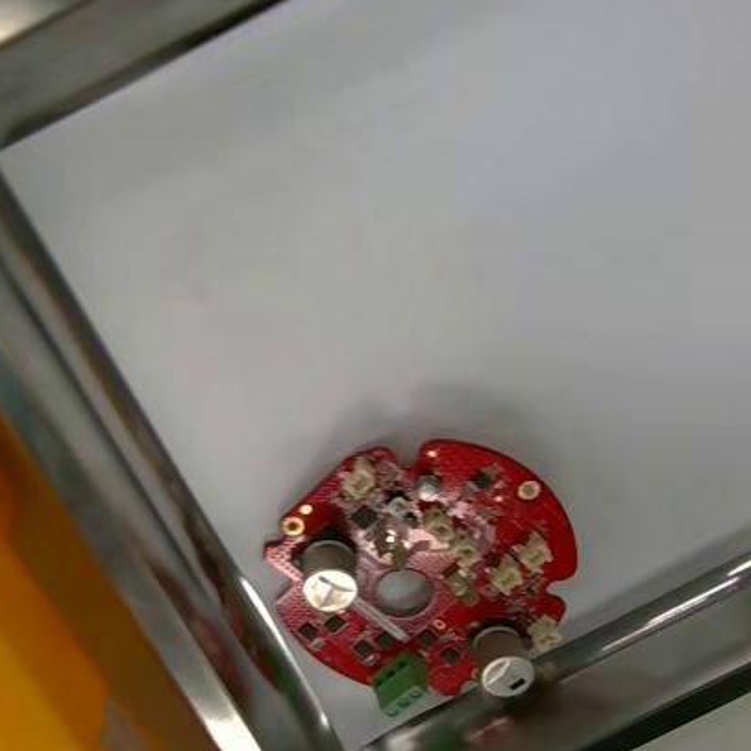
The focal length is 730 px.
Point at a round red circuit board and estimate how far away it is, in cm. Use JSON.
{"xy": [420, 561], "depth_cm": 21.7}
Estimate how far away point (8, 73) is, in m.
0.160
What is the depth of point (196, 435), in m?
0.208
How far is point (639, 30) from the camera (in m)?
0.190
